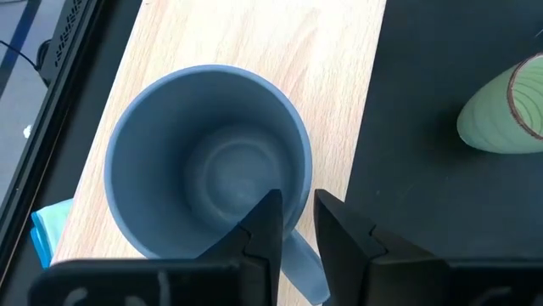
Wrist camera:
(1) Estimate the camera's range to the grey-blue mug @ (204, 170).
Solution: 17.1 cm
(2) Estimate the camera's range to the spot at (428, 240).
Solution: 31.7 cm
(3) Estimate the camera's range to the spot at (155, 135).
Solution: 12.8 cm
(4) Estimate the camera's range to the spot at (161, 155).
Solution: 13.8 cm
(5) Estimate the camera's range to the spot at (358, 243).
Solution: 6.4 cm
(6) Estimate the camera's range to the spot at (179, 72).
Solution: 10.8 cm
